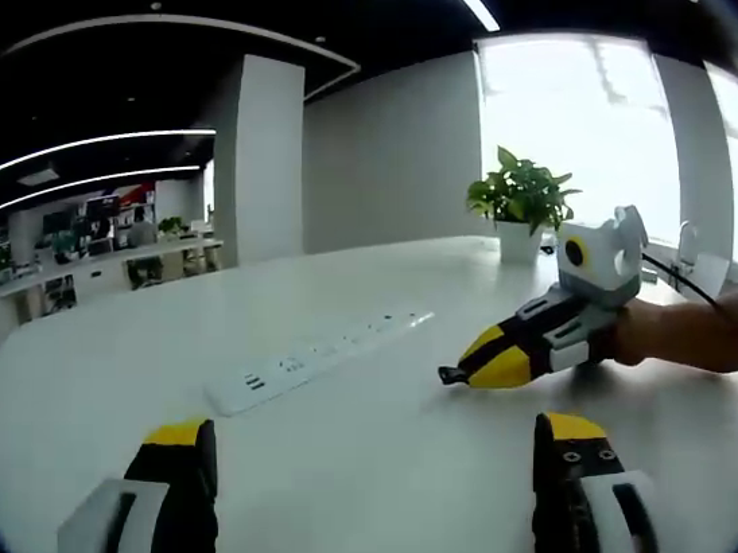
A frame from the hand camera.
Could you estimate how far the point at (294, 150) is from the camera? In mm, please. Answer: 2452 mm.
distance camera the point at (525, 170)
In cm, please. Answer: 75.8 cm.
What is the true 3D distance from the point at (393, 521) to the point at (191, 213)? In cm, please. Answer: 640.2 cm.
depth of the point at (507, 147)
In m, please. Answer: 2.066 m.
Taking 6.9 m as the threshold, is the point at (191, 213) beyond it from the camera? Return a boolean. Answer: False
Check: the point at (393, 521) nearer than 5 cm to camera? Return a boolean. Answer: False
